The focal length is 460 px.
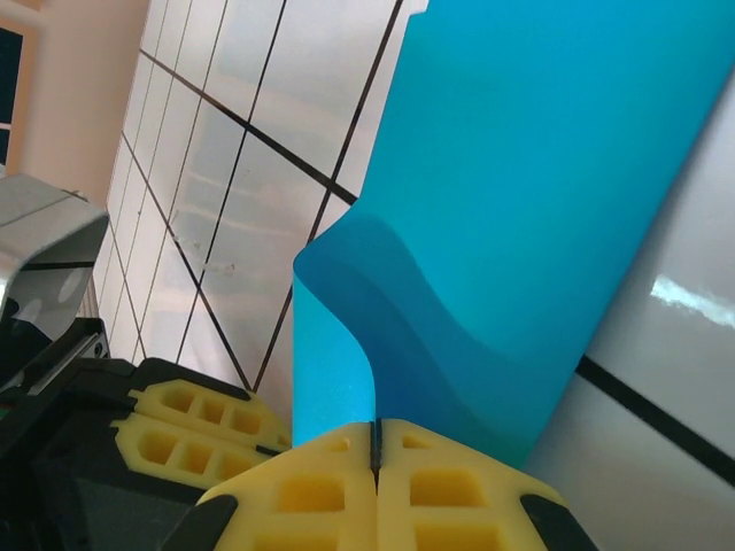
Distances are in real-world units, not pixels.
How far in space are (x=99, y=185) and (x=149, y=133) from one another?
0.23 m

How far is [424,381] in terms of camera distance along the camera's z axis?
11.1cm

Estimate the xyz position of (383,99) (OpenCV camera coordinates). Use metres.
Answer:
(0.005, -0.061, 0.152)

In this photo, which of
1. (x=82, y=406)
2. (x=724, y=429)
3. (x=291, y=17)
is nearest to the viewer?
(x=724, y=429)

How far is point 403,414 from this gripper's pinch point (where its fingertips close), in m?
0.01

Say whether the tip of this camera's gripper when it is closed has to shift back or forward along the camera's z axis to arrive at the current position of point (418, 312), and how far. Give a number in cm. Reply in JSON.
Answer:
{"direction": "forward", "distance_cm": 2.7}

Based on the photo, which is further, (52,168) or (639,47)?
(52,168)

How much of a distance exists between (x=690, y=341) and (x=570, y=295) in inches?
0.89

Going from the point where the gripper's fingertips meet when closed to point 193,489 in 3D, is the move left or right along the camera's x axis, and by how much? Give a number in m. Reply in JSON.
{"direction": "left", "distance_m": 0.049}

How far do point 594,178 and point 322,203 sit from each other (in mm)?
105

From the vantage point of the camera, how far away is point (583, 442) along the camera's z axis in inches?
3.50

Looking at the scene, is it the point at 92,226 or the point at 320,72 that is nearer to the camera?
the point at 92,226

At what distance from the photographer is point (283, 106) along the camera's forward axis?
212 mm

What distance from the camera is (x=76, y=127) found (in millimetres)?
567

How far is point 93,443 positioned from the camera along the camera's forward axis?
123 mm

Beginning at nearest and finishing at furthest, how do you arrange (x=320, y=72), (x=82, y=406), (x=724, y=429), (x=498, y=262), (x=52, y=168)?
(x=724, y=429), (x=498, y=262), (x=82, y=406), (x=320, y=72), (x=52, y=168)

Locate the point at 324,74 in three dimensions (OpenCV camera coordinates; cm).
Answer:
(-1.7, -8.5, 18.5)

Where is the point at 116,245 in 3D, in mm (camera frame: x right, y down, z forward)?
(-283, -40, 508)

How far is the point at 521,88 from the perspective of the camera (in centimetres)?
10.4

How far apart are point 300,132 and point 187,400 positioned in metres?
0.12

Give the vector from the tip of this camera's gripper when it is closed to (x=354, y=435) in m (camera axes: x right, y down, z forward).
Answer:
(-0.004, -0.006, -0.011)

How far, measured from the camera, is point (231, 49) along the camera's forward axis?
27.9cm

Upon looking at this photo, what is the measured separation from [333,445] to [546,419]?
4.7 centimetres

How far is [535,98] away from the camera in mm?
101

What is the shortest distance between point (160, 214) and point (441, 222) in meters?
0.31

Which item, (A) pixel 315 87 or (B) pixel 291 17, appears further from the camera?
(B) pixel 291 17

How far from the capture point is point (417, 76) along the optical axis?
13.2 centimetres
